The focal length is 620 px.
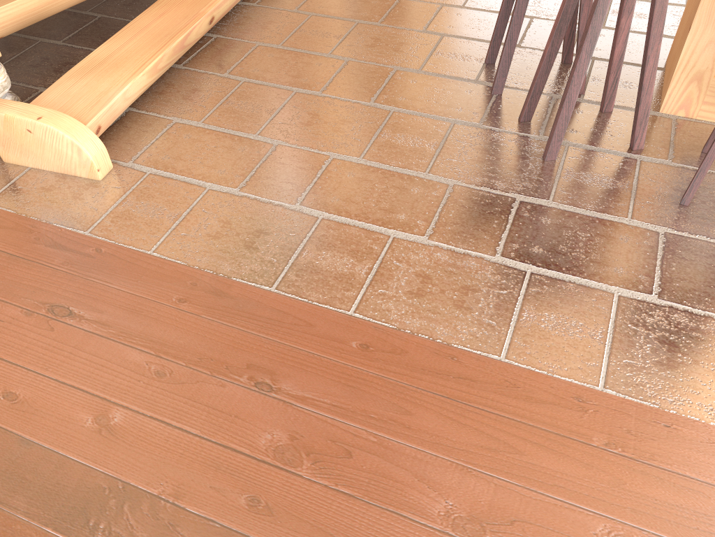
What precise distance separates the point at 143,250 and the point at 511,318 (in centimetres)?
137

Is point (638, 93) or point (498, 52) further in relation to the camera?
point (498, 52)

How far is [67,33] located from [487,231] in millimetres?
2820

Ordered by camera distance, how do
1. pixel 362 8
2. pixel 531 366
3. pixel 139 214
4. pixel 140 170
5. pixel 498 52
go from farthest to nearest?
pixel 362 8, pixel 498 52, pixel 140 170, pixel 139 214, pixel 531 366

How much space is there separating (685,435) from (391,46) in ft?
8.14

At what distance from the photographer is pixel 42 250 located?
2352 mm

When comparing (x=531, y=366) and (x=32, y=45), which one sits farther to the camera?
(x=32, y=45)

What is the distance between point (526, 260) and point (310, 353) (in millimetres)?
864

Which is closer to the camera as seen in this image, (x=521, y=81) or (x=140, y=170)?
(x=140, y=170)

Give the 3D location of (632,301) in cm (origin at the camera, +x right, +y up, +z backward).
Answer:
(94, -11, -210)

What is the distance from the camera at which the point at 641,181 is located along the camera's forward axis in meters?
2.54

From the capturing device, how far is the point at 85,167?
261 cm

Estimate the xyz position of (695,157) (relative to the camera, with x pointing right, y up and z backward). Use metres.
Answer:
(1.44, 0.47, -2.64)

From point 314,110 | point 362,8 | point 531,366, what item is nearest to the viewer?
point 531,366

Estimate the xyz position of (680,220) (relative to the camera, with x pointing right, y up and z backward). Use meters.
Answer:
(1.24, 0.18, -2.37)

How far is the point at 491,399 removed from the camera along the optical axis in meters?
1.85

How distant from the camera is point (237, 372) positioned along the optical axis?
6.38 ft

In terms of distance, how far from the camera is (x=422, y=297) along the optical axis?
214 cm

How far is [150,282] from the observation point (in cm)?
222

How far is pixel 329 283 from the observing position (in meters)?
2.20

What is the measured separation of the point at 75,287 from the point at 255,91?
140 cm

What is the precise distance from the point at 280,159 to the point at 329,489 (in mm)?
1522

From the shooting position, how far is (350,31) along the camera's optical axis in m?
3.55
